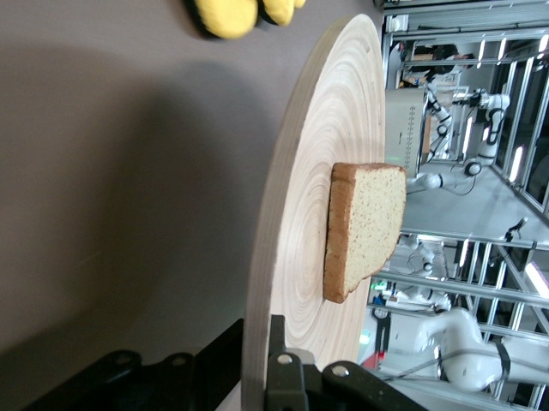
Question: How far does point 209,270 lie from the point of view of this shot in inches? Round it.
Answer: 10

Question: Please tell me the depth of point 17,186 as seen from the camera. (Unit: inches) Round it.
Answer: 5

Question: Taking point 37,68 as the closer one, how much farther is point 132,213 in inches? Round it.
Answer: 2

Question: How far is point 96,127 from where the picture was taken in inches? Round it.
Answer: 6

Question: What is the true 3D distance from point 266,251 to point 96,127 in inches? Round it.
Answer: 4

